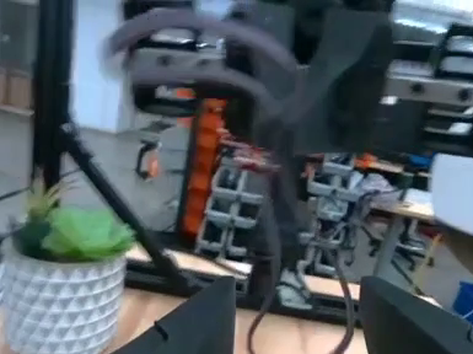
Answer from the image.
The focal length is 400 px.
**Question:** Give me the side offset to the white pot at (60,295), measured from the fingertips. Answer in metres.
**Answer:** 0.216 metres to the left

**Question:** Tell me how much farther the gripper must advance to line up with the white pot. Answer in metres.
**Answer:** ~0.263 metres

